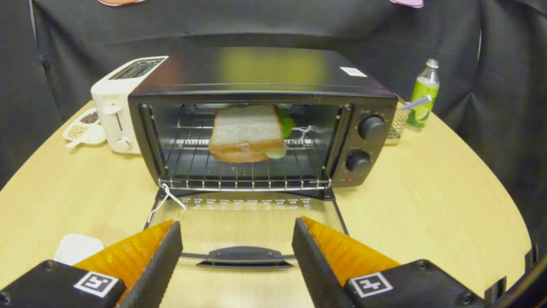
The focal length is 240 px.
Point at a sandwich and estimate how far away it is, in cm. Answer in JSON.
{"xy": [245, 142], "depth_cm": 30.6}
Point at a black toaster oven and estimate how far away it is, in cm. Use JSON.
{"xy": [331, 103], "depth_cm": 25.3}
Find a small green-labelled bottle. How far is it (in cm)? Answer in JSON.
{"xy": [427, 80], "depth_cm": 41.3}
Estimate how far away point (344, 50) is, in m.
0.707
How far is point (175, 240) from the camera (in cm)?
12.8
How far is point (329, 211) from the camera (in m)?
0.316
